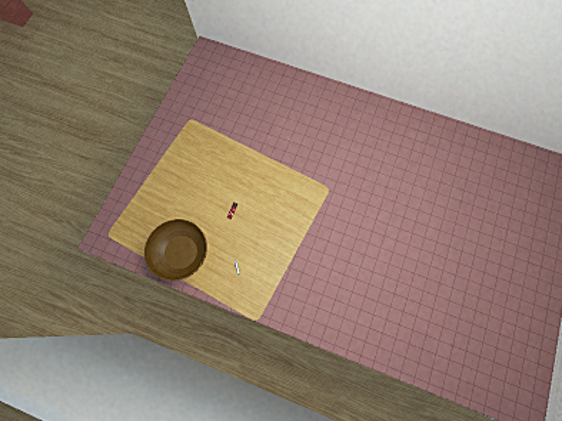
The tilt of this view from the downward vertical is 17°.
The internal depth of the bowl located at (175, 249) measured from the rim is 45 mm.
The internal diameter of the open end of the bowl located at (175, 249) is 160 mm.
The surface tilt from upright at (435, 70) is 0°.
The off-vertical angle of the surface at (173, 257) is 89°.
